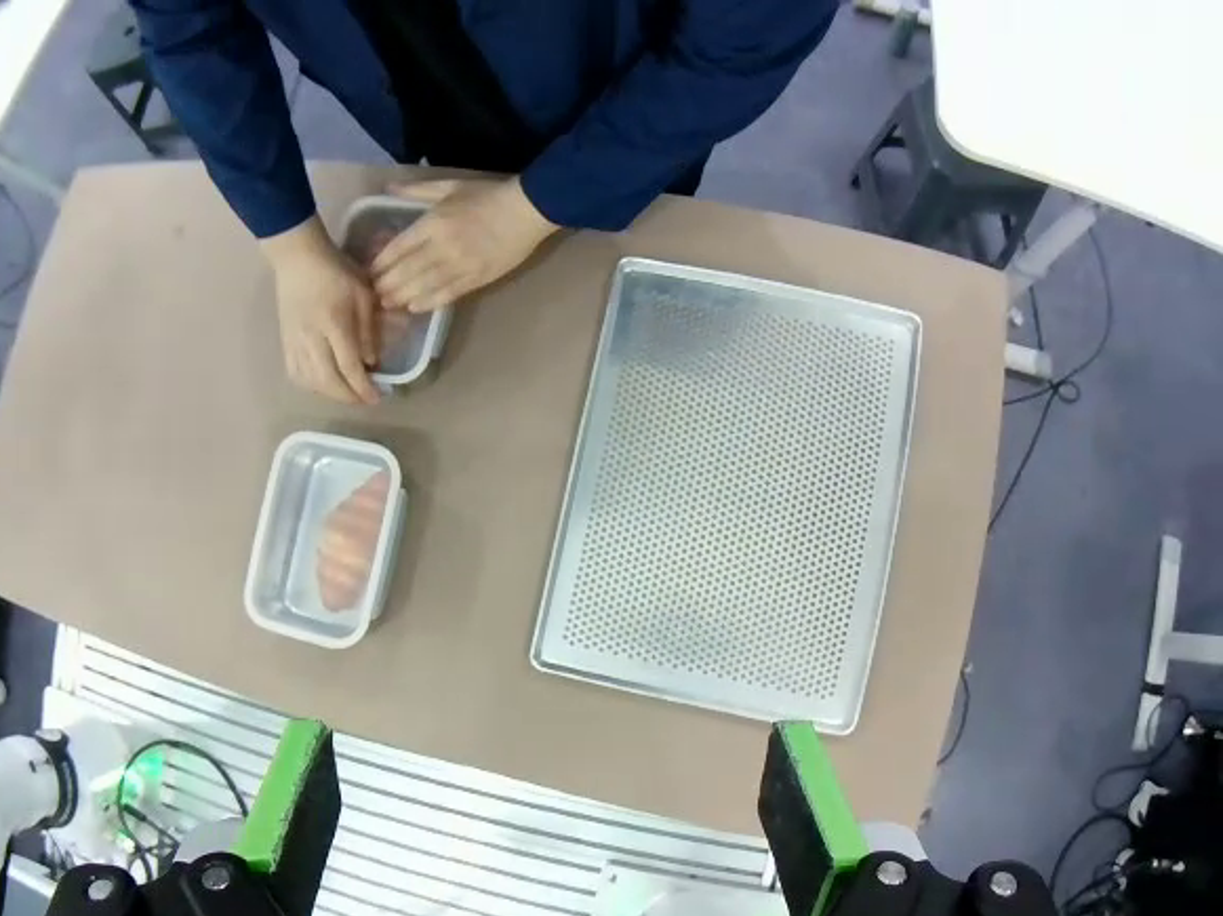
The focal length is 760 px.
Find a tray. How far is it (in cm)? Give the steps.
Position in the image: (727, 487)
Edges: (691, 703), (780, 283)
Size in the image = √((780 − 691)² + (703 − 283)²) = 429 px
Physical size ≈ 40.9 cm
Depth = focal length × physical size / size in the image = 760 × 40.9 / 429 = 72.5 cm
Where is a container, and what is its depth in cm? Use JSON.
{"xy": [327, 535], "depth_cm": 69.7}
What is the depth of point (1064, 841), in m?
1.383
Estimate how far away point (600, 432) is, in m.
0.714
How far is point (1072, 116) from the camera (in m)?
0.670
